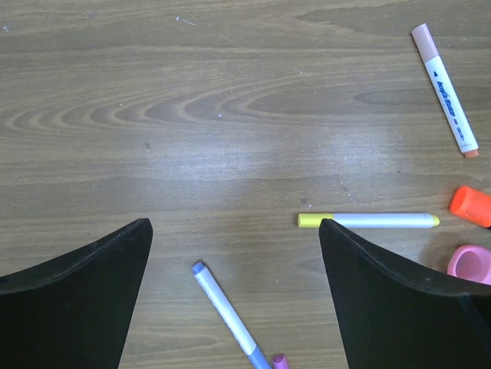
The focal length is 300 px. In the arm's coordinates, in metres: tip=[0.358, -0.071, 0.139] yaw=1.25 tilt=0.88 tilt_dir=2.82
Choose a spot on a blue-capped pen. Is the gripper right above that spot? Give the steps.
Blue-capped pen: at (229, 315)
Where the gripper would land: (240, 210)
Offset right in the image ≈ -0.010 m
Offset up in the image ≈ -0.093 m
Image right, in the arm's axes = (cos(yaw), sin(yaw)) = (cos(1.25), sin(1.25)) = (0.315, 0.949)
Image up, in the arm's axes = (-sin(yaw), cos(yaw)) = (-0.949, 0.315)
Move = offset right × image right + offset up × image up = -0.010 × (0.315, 0.949) + (-0.093) × (-0.949, 0.315) = (0.085, -0.039) m
New position = tip + move = (0.358, -0.071) + (0.085, -0.039) = (0.443, -0.110) m
Length of the move = √(0.085² + (-0.039)²) = 0.094 m
Lined up (within 0.02 m)? 0.094 ≥ 0.02, so no
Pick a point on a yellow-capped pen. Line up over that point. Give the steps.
Yellow-capped pen: at (368, 221)
Where the gripper would land: (240, 210)
Offset right in the image ≈ 0.113 m
Offset up in the image ≈ -0.009 m
Image right, in the arm's axes = (cos(yaw), sin(yaw)) = (cos(1.25), sin(1.25)) = (0.315, 0.949)
Image up, in the arm's axes = (-sin(yaw), cos(yaw)) = (-0.949, 0.315)
Move = offset right × image right + offset up × image up = 0.113 × (0.315, 0.949) + (-0.009) × (-0.949, 0.315) = (0.044, 0.104) m
New position = tip + move = (0.358, -0.071) + (0.044, 0.104) = (0.402, 0.033) m
Length of the move = √(0.044² + 0.104²) = 0.113 m
Already lined up (within 0.02 m)? 0.113 ≥ 0.02, so no
